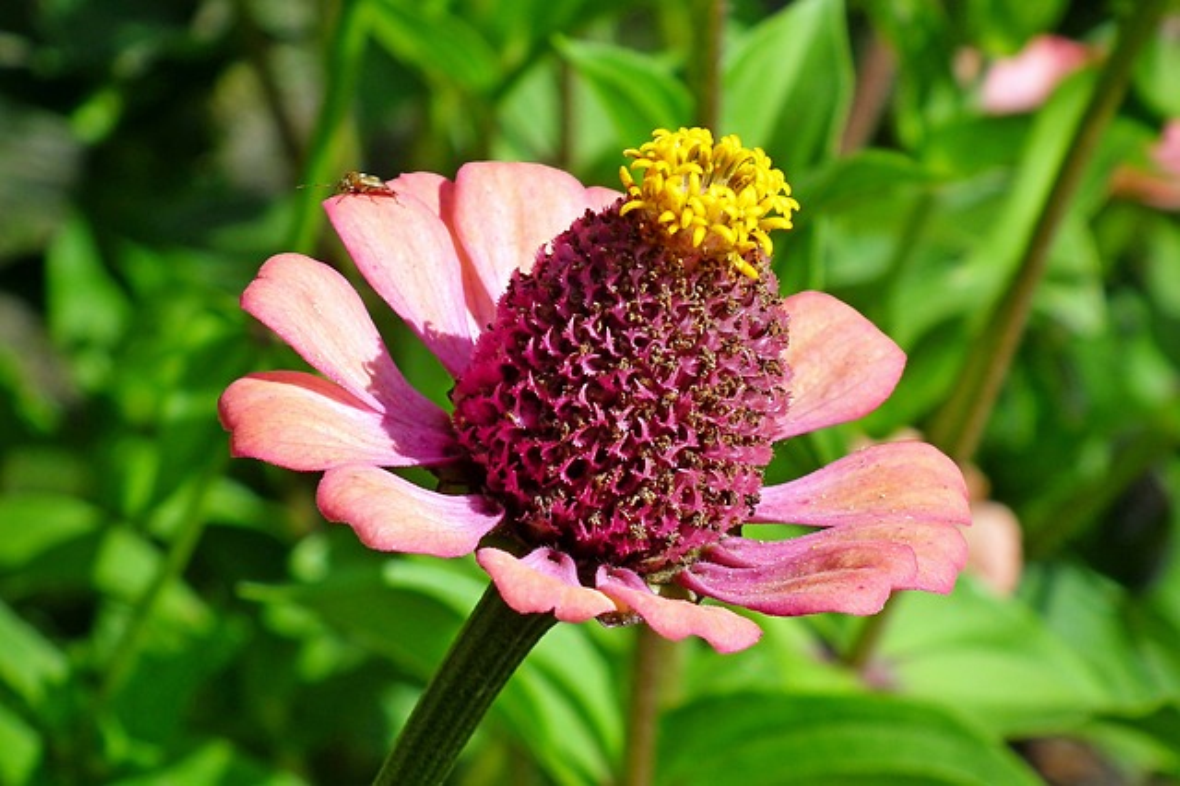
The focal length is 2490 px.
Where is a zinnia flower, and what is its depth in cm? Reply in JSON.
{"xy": [601, 395], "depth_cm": 20.5}
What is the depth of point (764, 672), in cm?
29.1
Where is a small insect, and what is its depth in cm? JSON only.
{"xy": [358, 185], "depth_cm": 21.2}
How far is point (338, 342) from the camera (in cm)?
20.3
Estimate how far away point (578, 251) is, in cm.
20.8
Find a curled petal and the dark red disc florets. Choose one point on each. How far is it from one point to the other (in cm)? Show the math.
Curled petal: pixel (884, 534), depth ≈ 19.7 cm
Dark red disc florets: pixel (625, 399), depth ≈ 20.4 cm
Offset in the image plane ≈ 2.3 cm
Depth offset = 20.4 − 19.7 = 0.7 cm
Total distance = √(offset in the image plane² + depth offset²) = √(2.3² + 0.7²) = 2.4 cm
